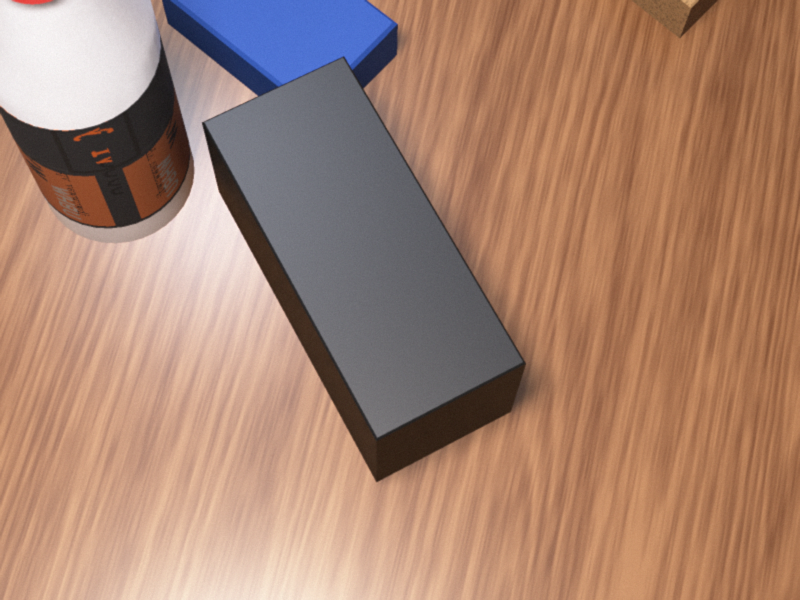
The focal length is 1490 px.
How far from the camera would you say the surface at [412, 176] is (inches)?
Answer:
20.3
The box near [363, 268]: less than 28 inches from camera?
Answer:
yes
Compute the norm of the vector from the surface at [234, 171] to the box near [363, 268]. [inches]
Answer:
2.3
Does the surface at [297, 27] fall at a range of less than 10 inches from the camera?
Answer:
no
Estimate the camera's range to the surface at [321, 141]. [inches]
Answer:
20.5
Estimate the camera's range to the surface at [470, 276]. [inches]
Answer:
19.9
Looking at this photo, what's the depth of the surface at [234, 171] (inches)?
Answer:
20.3
